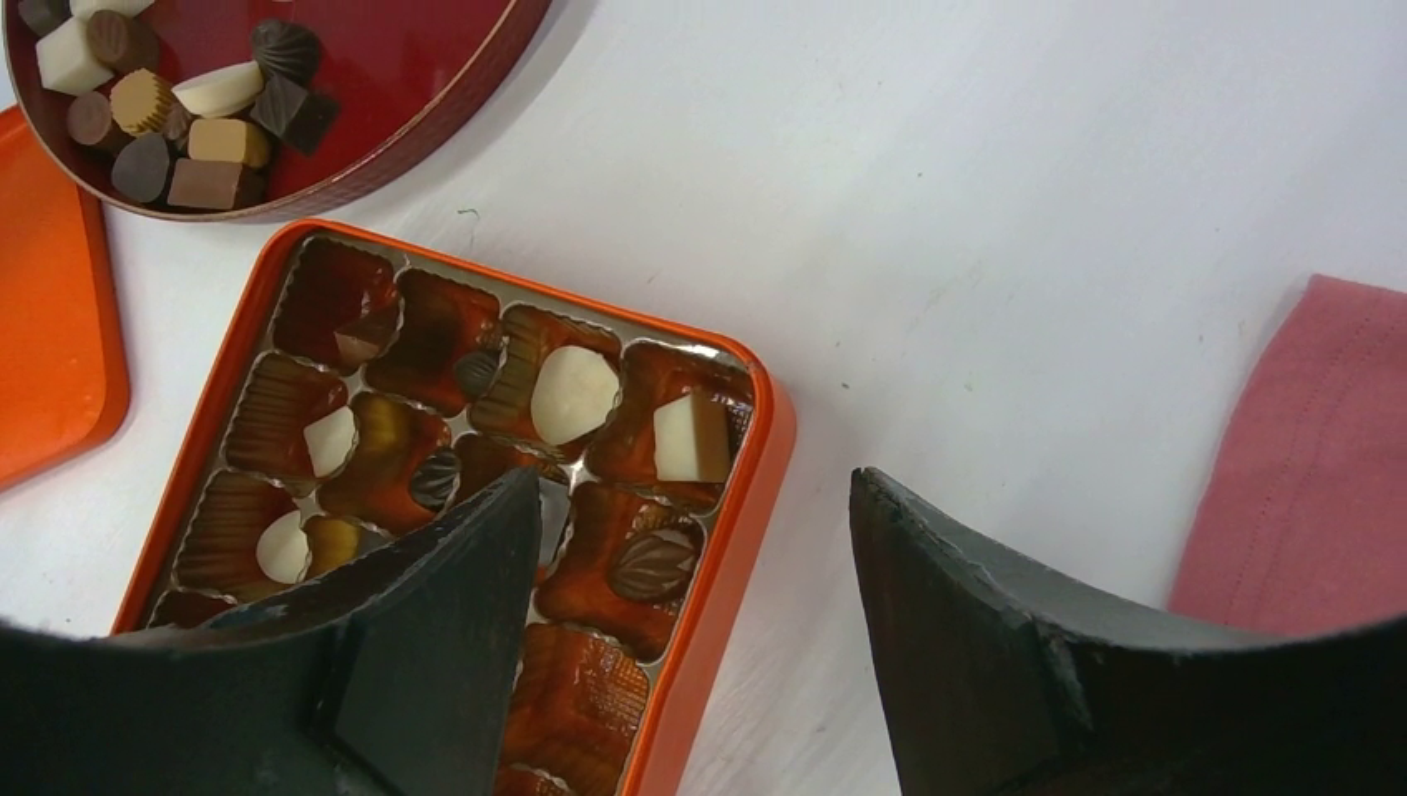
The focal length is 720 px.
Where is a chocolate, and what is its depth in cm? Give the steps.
Location: (296, 111)
Endpoints: (281, 138), (306, 88)
Size in pixels = √((306 - 281)² + (138 - 88)²) = 56 px
Physical size ≈ 2.4 cm
Depth = focal length · physical size / size in pixels = 720 · 2.4 / 56 = 30.9 cm
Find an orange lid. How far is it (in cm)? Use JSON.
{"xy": [60, 332], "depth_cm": 33.3}
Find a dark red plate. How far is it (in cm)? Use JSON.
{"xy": [417, 53], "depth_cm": 30.5}
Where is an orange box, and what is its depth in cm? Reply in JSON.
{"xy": [686, 670], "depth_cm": 19.7}
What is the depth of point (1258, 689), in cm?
4.4
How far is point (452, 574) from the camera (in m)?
0.10
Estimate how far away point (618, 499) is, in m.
0.23
